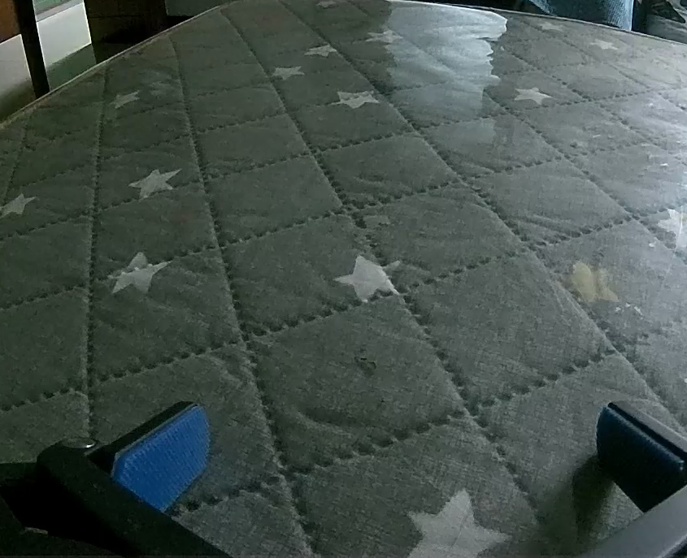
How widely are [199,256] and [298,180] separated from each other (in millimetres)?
67

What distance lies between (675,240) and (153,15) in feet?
7.832

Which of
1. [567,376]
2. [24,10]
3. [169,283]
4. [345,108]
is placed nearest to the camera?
[567,376]

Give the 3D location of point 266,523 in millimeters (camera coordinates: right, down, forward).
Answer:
(-21, 64, 150)

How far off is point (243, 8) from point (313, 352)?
49.4 cm

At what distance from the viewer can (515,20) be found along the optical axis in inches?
18.88

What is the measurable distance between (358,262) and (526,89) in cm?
20.0

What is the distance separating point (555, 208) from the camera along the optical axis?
251 millimetres

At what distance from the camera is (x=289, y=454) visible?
0.167 meters

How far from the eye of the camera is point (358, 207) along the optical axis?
0.261 meters

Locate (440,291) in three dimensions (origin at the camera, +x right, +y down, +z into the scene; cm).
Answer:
(3.5, 0.4, 21.5)

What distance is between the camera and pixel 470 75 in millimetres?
377

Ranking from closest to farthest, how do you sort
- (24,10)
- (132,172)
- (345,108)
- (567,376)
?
(567,376) → (132,172) → (345,108) → (24,10)

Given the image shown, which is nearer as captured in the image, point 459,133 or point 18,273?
point 18,273

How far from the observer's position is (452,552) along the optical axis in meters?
0.139

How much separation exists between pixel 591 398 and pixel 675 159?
17.9 cm

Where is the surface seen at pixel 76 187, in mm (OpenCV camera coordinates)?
(-146, -49, 303)

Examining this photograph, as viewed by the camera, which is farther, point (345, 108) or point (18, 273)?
point (345, 108)

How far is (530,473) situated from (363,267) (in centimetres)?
10.4

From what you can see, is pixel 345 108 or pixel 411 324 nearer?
pixel 411 324

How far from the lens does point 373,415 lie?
0.175 metres

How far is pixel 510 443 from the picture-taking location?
16.2cm

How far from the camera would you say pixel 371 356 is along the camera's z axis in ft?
0.636
